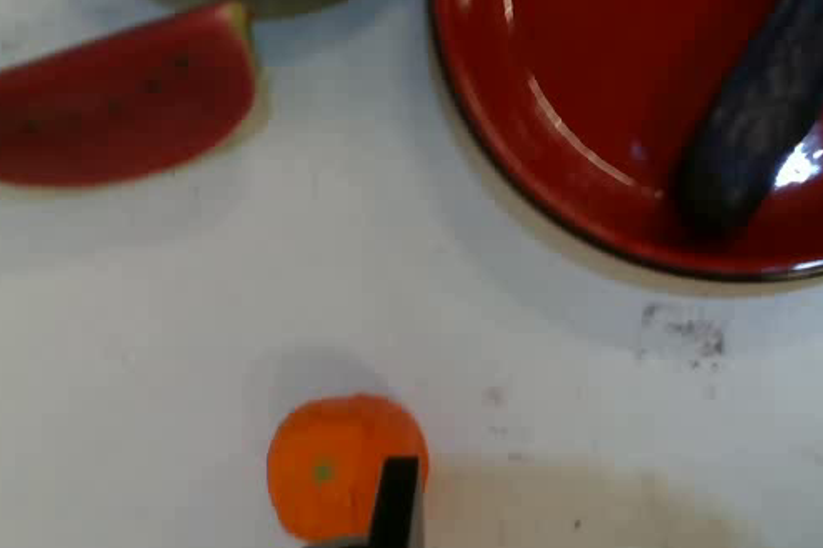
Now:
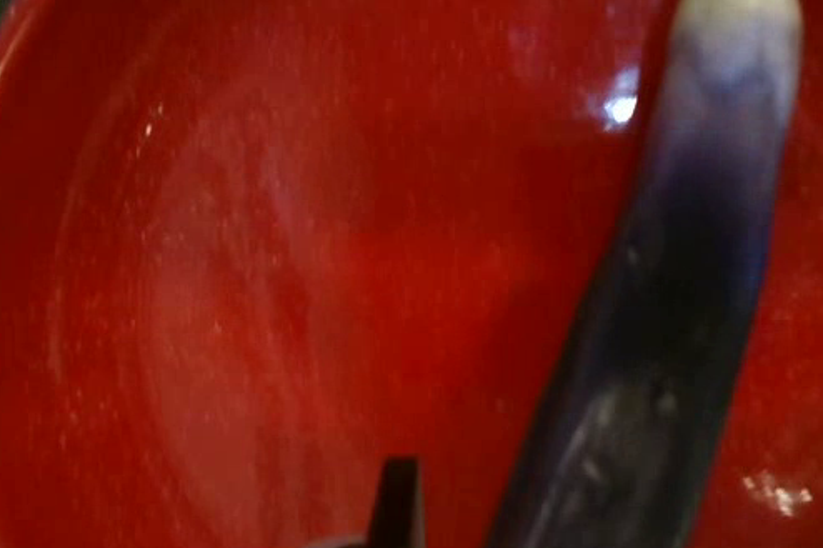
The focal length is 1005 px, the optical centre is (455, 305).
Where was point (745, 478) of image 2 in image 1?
out of view
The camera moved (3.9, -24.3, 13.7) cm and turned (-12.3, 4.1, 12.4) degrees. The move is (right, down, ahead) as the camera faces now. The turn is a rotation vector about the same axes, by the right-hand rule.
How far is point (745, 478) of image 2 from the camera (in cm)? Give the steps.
Same point in image 1: out of view, so can't triangulate
Depth by eye ≈ 24.0 cm
